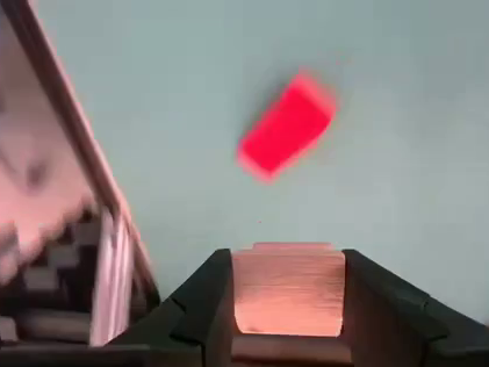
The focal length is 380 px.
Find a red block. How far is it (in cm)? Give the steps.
Position in the image: (290, 127)
Endpoints: (266, 112), (308, 148)
Apparent size = sqrt((308 - 266)^2 + (148 - 112)^2) = 55 px
Real size ≈ 3.3 cm
Distance from the camera = focal length * real size / apparent size = 380 * 3.3 / 55 = 22.8 cm
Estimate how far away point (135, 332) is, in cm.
6.3
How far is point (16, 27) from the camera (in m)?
0.238
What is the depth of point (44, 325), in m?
0.399
